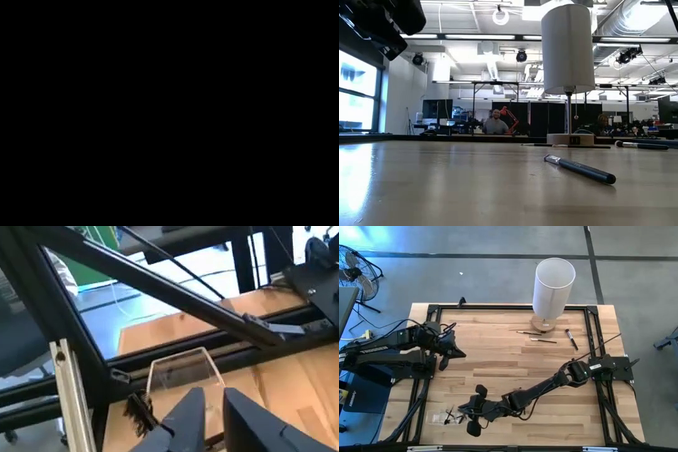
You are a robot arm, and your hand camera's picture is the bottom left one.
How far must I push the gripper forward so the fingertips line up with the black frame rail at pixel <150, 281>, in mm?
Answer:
about 199 mm
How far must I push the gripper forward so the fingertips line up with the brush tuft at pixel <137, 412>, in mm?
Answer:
about 198 mm
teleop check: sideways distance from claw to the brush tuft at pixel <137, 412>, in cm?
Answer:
7.3 cm to the left
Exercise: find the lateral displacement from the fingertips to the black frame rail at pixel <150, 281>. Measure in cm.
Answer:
5.0 cm to the left
